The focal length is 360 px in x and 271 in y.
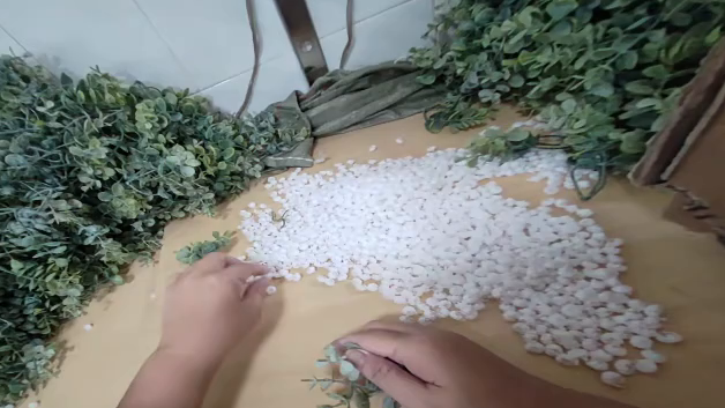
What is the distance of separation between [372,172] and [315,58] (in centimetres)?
22.8

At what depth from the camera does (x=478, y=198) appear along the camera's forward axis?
374mm

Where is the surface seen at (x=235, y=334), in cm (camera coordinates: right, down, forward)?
(-8.7, 12.1, 23.1)

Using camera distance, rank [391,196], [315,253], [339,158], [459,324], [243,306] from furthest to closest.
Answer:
[339,158]
[391,196]
[315,253]
[459,324]
[243,306]

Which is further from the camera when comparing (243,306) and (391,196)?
(391,196)

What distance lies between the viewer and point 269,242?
14.78 inches

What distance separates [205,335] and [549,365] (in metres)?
0.22

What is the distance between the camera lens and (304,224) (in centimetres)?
38.6

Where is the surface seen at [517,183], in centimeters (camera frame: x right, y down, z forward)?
(12.9, -1.9, 38.3)

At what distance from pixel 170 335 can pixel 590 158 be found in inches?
14.52

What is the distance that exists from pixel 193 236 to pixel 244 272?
201mm

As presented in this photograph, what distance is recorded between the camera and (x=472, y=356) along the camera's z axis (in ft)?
0.66

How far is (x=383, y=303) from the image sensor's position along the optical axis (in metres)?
0.30

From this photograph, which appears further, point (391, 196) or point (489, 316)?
point (391, 196)

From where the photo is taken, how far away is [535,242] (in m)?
0.32

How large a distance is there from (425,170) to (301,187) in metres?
0.14

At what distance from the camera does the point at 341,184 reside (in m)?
0.42

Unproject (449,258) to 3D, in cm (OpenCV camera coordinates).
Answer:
(6.6, 5.9, 31.6)

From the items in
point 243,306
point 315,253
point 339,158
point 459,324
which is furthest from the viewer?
point 339,158

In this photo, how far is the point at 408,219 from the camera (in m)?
0.36

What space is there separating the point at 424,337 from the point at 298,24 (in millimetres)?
473

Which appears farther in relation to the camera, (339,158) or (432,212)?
(339,158)

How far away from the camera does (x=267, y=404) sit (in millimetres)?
229
